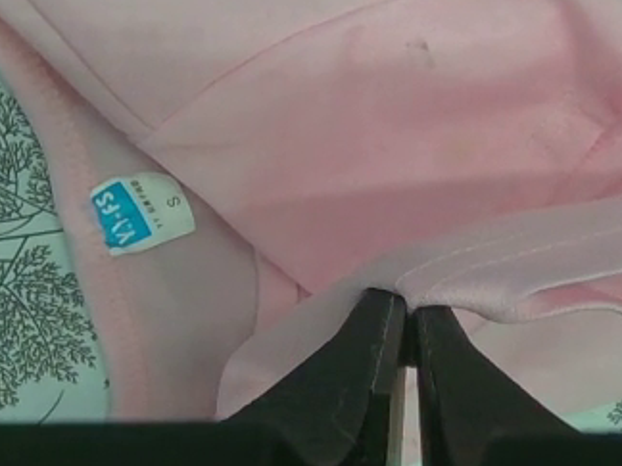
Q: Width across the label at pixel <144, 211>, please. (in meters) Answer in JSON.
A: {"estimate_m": 0.027}
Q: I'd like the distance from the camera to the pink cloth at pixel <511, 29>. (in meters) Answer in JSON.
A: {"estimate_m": 0.261}
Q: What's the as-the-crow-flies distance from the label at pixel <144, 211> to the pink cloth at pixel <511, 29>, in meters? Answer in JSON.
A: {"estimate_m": 0.137}
